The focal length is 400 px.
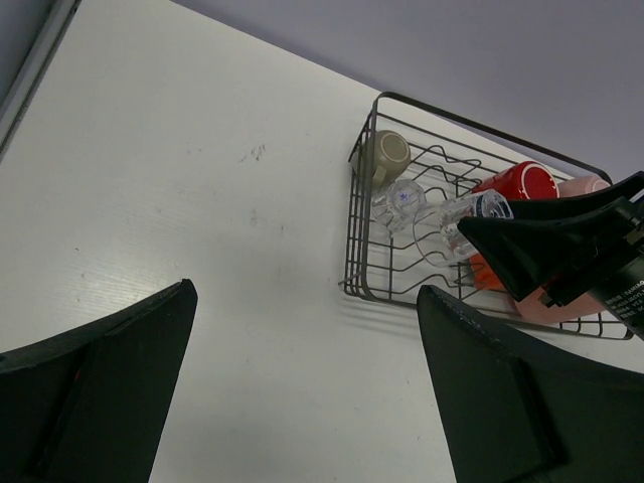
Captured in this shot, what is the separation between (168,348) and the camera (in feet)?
0.41

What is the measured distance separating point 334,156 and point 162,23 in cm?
27.9

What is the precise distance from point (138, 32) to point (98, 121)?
0.14 metres

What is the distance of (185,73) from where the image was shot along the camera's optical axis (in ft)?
1.62

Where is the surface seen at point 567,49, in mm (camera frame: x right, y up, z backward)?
(308, 243, -487)

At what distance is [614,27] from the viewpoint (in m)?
0.45

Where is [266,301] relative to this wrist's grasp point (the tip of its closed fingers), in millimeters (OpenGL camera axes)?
(-57, -49, -309)

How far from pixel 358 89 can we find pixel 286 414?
462 mm

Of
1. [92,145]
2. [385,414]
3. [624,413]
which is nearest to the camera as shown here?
[624,413]

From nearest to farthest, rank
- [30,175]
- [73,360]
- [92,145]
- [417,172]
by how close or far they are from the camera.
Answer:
[73,360] < [30,175] < [92,145] < [417,172]

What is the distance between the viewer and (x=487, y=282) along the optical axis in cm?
50.6

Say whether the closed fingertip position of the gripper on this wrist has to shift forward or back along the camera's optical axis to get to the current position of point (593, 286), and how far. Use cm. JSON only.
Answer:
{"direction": "forward", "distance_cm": 12.5}

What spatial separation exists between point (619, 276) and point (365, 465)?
0.33 m

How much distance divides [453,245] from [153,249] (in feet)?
1.02

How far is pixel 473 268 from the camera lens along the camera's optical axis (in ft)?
1.79

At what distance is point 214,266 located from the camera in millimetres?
448

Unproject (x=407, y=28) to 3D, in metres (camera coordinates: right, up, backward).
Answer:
(0.111, 0.276, -0.501)

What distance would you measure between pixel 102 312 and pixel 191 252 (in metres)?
0.11

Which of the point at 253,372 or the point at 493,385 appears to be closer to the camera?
the point at 493,385

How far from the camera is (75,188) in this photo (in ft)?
1.36

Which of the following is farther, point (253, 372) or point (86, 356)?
point (253, 372)

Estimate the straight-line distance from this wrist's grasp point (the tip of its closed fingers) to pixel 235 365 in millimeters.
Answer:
313

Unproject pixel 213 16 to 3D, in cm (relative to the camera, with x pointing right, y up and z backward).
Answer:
(-14.6, 31.2, -53.5)

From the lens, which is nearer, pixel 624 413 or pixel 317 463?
pixel 624 413

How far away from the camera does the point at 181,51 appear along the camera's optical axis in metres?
0.50

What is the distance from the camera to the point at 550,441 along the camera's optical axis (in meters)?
0.06

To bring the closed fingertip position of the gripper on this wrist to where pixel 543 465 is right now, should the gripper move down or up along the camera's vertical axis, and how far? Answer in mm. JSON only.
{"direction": "down", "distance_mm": 21}
